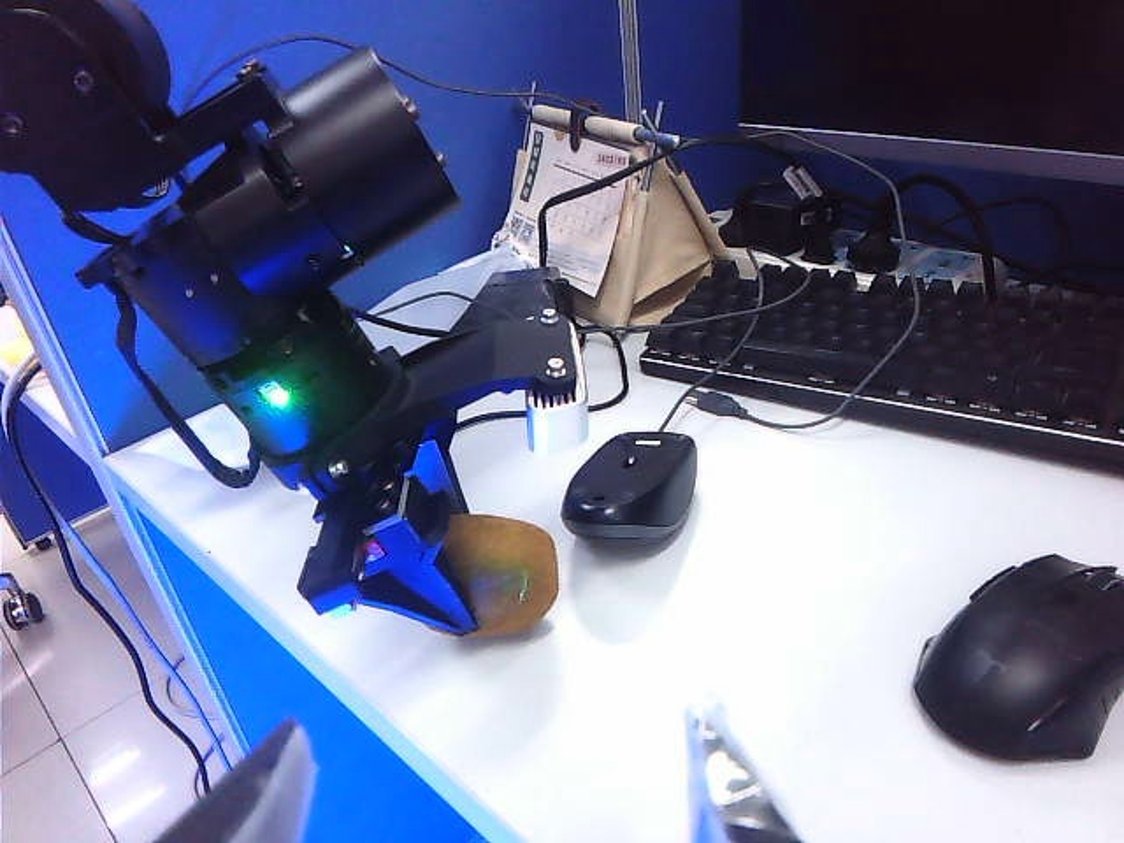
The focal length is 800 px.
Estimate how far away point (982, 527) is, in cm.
41.0
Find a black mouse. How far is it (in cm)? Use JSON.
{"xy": [1021, 680], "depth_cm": 30.0}
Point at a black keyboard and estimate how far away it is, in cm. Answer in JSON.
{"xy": [1021, 369], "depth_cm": 46.2}
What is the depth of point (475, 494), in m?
0.48
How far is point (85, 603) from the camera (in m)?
1.53
